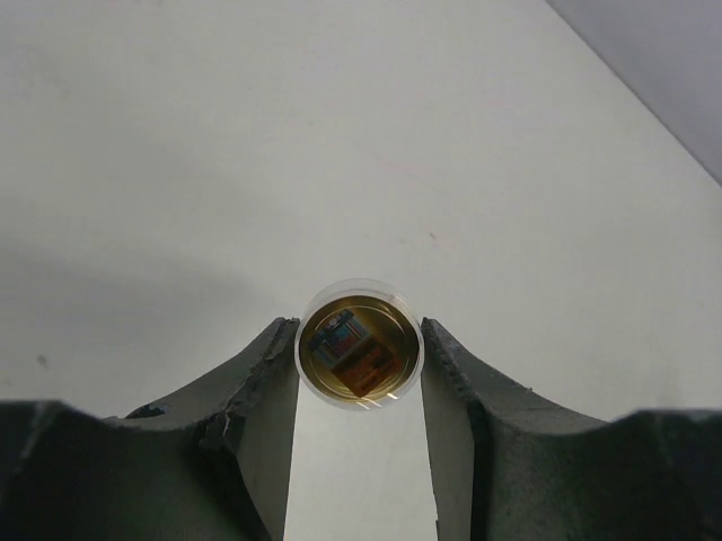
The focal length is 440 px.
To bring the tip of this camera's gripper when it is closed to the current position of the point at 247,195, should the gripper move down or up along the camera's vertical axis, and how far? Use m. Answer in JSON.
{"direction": "up", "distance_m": 0.062}

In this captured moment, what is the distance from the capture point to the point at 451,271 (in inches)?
12.72

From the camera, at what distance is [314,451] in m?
0.249

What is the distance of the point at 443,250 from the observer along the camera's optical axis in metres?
0.321

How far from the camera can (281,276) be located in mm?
250

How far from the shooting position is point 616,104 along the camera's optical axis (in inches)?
19.12

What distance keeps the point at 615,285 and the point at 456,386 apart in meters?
0.429

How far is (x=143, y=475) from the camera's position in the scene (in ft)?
0.164

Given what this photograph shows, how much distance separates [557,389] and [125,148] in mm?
363

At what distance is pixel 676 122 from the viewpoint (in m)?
0.579

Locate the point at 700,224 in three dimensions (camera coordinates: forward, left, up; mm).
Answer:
(582, -450, 67)

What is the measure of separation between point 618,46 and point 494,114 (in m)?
0.249

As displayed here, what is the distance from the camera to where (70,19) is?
0.674ft

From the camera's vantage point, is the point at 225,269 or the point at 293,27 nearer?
the point at 225,269

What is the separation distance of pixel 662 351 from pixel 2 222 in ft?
1.914

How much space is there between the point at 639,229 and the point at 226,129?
1.492 ft

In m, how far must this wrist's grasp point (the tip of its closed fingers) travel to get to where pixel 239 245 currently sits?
0.116

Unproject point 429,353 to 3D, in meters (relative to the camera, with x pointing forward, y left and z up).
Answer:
(0.128, -0.020, -0.023)

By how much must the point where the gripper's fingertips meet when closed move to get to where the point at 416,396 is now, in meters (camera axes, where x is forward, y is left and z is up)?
(0.144, -0.037, -0.062)

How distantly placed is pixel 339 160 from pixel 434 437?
201 mm

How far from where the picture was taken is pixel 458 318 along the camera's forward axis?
0.322 metres

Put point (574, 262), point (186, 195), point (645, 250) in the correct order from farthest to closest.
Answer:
point (645, 250)
point (574, 262)
point (186, 195)

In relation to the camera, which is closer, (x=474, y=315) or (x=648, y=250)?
(x=474, y=315)

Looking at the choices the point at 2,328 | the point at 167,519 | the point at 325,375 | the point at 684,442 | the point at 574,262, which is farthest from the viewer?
the point at 574,262

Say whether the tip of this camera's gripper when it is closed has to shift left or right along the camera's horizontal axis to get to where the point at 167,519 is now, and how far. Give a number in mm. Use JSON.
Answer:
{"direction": "left", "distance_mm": 25}

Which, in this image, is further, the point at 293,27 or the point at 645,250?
the point at 645,250

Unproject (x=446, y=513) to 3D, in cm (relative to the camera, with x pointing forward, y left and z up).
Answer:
(10.2, -2.0, -5.6)
